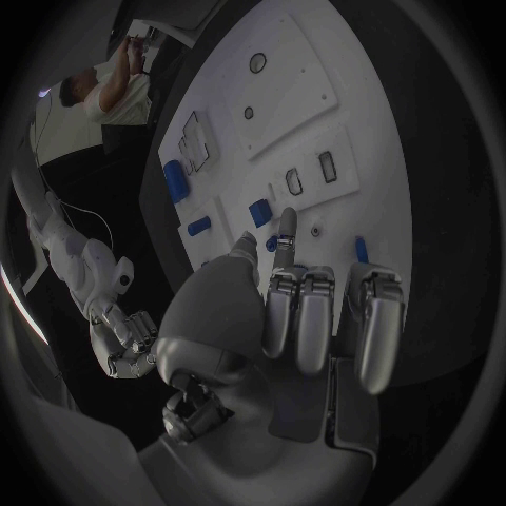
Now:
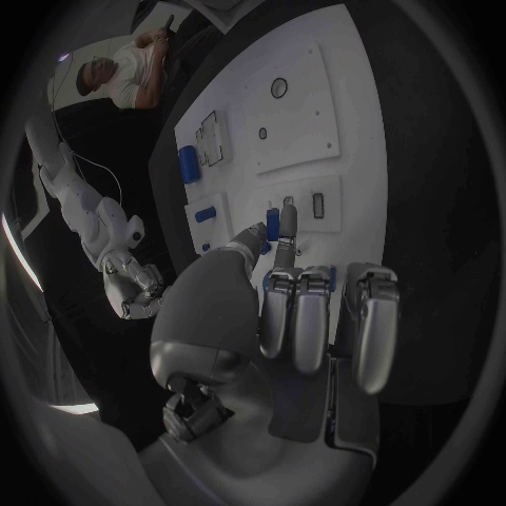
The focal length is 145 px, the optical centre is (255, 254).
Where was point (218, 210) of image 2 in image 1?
[213, 217]
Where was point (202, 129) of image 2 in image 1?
[185, 136]
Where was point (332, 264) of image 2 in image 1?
[356, 234]
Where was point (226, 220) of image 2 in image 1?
[222, 226]
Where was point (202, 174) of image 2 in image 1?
[191, 185]
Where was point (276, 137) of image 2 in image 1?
[264, 111]
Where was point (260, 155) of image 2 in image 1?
[250, 136]
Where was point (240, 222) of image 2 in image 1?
[239, 221]
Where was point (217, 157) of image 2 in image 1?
[203, 158]
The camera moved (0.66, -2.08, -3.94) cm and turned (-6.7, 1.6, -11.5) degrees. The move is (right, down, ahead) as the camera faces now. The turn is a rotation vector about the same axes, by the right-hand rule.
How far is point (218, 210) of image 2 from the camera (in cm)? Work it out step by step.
Match in image 1: (213, 217)
Lens distortion: too large to triangulate
Depth ≈ 24.4 cm
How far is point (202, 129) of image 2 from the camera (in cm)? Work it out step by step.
Match in image 1: (185, 136)
Lens distortion: too large to triangulate
Depth ≈ 20.0 cm
